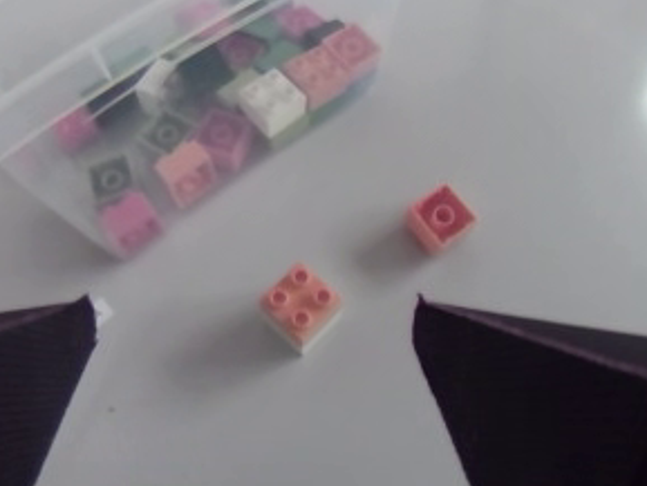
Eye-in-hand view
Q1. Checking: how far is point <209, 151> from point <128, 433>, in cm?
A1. about 17.2 cm

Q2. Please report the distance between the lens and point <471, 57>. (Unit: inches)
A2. about 15.3 in

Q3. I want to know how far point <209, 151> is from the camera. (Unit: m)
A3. about 0.281 m

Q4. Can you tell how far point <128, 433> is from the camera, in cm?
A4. about 26.5 cm

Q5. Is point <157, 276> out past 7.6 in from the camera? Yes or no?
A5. yes

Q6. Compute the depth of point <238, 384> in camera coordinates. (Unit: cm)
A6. about 28.0 cm

